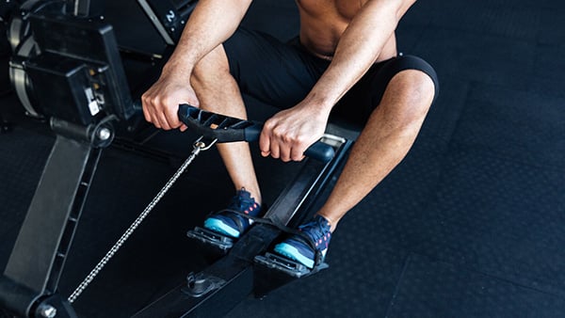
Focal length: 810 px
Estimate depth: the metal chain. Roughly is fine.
~1.9 m
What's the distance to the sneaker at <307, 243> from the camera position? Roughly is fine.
~2.3 m
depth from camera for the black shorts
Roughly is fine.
~2.5 m
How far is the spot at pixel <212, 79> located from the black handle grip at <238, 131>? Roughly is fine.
~0.6 m
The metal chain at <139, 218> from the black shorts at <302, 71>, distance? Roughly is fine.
~0.8 m
